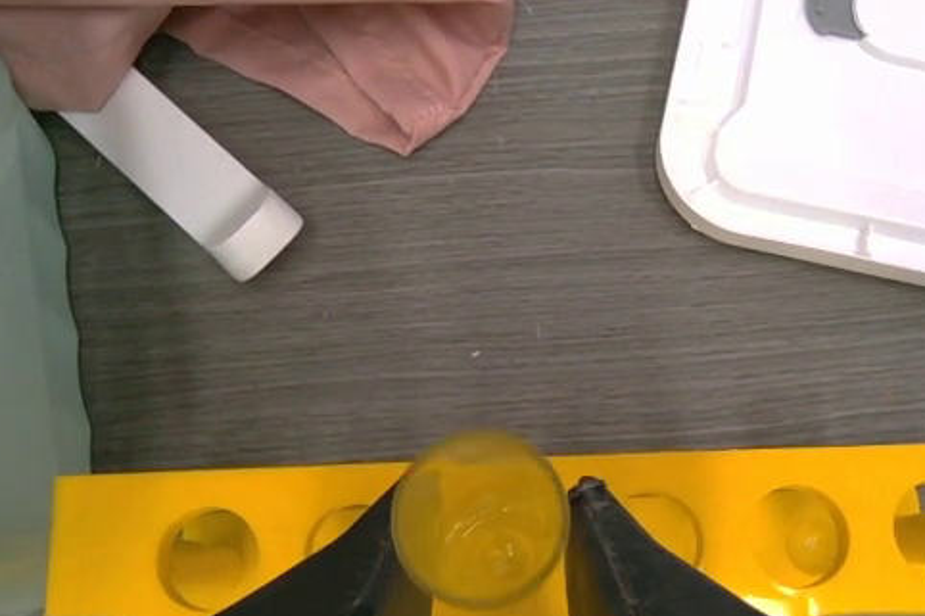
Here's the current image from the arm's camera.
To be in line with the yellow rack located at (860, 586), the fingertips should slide 77 mm right.
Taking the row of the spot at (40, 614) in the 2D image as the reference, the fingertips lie above it.
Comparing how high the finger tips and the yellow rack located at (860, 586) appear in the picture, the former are higher.
